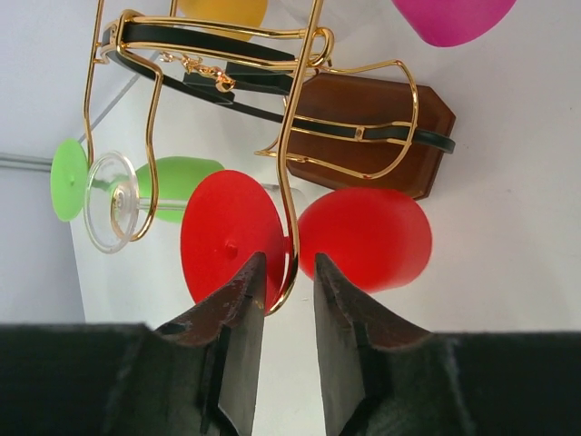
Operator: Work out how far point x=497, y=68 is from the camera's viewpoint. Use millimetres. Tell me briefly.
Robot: Its depth is about 350mm.
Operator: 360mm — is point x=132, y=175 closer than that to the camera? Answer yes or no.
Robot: Yes
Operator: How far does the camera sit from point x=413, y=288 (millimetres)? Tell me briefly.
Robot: Approximately 395mm.
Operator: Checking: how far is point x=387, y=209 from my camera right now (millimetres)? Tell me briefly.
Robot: The camera is 228mm from point x=387, y=209.
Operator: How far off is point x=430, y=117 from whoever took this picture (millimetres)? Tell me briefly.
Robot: Roughly 378mm from the viewpoint.
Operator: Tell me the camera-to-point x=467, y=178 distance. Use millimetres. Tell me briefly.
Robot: 364mm from the camera.
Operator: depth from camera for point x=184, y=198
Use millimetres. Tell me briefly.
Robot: The camera is 378mm from point x=184, y=198.
